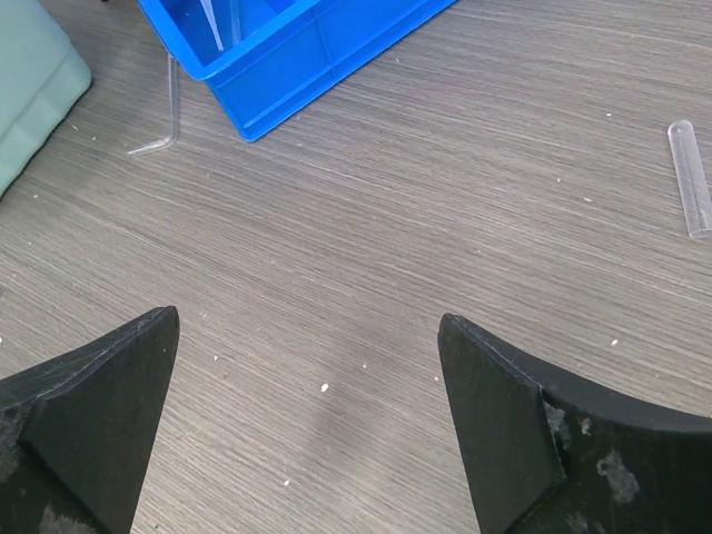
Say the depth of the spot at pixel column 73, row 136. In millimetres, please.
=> 417 millimetres
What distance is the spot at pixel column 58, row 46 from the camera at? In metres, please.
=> 0.380 metres
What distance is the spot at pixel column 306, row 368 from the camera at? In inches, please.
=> 12.4 inches
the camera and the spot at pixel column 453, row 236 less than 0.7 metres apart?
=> yes
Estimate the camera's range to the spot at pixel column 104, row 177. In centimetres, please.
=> 39.5 centimetres
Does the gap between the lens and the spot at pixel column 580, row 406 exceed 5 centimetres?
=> yes
